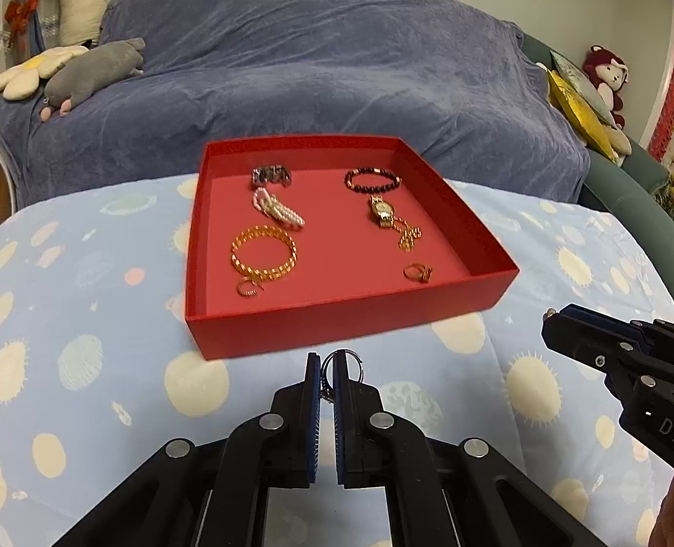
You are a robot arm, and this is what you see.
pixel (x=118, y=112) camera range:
58.6 centimeters
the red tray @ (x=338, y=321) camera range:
18.6 centimeters
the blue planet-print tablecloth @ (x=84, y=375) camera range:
15.2 centimeters
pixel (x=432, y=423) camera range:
17.3 centimeters
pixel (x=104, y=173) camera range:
65.5 centimeters
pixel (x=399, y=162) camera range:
36.8 centimeters
